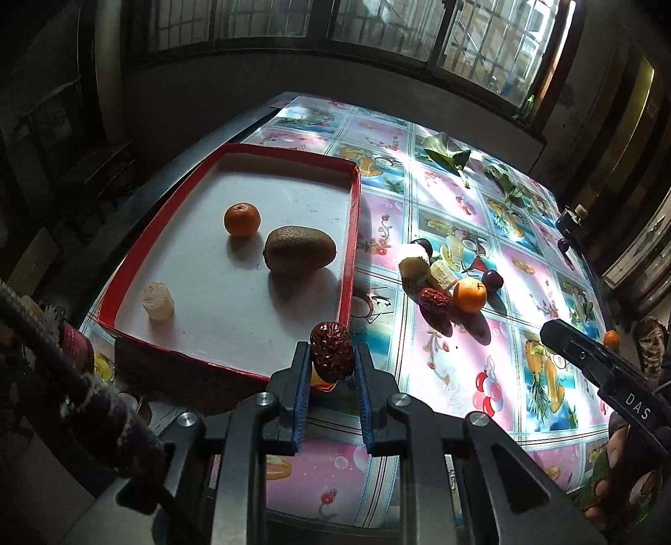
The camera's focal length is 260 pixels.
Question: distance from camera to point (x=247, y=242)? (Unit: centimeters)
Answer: 24.4

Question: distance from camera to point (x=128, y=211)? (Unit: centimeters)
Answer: 24.2

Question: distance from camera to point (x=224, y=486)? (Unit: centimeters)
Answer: 4.3

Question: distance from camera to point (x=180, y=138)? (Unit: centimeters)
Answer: 129.6

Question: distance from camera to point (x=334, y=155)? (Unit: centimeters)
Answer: 38.4

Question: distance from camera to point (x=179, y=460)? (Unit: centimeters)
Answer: 4.7

